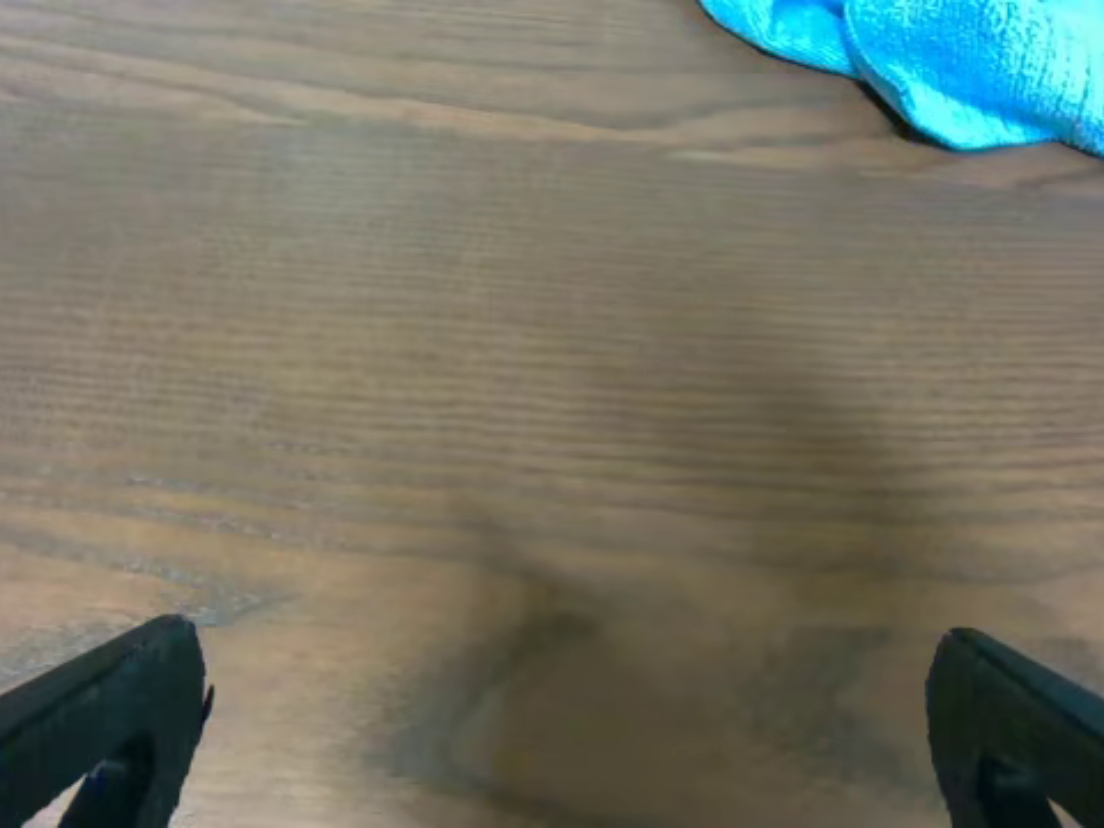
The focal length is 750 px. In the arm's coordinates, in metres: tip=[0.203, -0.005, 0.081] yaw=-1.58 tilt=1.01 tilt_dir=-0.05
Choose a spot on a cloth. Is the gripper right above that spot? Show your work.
Cloth: at (1008, 72)
Going straight down, the gripper lands at: (533, 780)
Gap right in the picture ≈ 0.174 m
Gap up in the picture ≈ 0.240 m
Picture right, in the arm's axes = (cos(yaw), sin(yaw)) = (cos(-1.58), sin(-1.58)) = (-0.009, -1.000)
Picture up, in the arm's axes = (-sin(yaw), cos(yaw)) = (1.000, -0.009)
Move = gap right * picture right + gap up * picture up = 0.174 * (-0.009, -1.000) + 0.240 * (1.000, -0.009) = (0.238, -0.176) m
New position = tip + move = (0.203, -0.005) + (0.238, -0.176) = (0.441, -0.181) m
Distance to move = sqrt(0.238^2 + (-0.176)^2) = 0.296 m
Lined up (within 0.02 m)? 0.296 >= 0.02, so no
